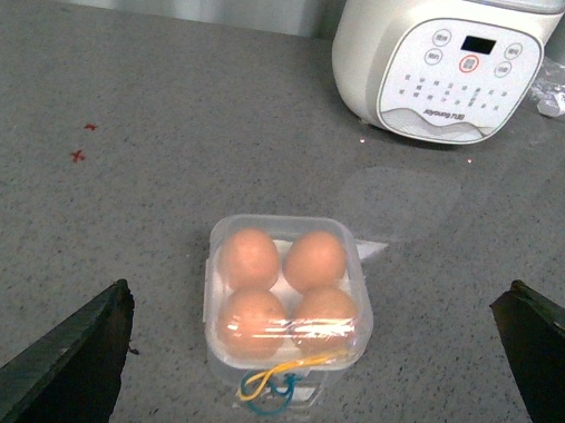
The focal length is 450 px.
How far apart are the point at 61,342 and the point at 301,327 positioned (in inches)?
7.33

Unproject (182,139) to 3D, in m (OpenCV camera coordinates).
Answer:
(-0.101, -0.072, 0.443)

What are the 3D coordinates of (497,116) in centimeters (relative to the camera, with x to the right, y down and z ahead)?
(23.0, -10.2, 47.6)

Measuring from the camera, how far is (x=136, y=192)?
0.38m

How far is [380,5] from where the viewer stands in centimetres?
43.3

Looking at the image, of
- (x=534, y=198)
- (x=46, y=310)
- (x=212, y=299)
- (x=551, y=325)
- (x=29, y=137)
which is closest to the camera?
(x=551, y=325)

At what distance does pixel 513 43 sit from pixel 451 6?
75 mm

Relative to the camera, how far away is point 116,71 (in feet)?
1.70

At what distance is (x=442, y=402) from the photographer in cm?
29.6

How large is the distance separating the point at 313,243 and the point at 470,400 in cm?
14.9

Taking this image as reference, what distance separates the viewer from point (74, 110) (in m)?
0.45

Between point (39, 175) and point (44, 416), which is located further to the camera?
point (39, 175)

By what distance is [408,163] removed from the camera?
0.49 meters

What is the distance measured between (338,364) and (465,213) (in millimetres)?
254

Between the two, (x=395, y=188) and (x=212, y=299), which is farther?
(x=395, y=188)

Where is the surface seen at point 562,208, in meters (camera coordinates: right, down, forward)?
(0.305, -0.003, 0.488)

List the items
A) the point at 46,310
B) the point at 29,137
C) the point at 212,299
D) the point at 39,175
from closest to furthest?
the point at 212,299 < the point at 46,310 < the point at 39,175 < the point at 29,137

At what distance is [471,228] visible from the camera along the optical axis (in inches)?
17.08

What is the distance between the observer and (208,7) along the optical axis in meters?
0.64

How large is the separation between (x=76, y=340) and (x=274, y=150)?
0.40 meters

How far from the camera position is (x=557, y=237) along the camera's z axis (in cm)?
44.9

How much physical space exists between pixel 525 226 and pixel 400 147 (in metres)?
0.15

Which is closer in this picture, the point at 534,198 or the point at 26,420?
the point at 26,420
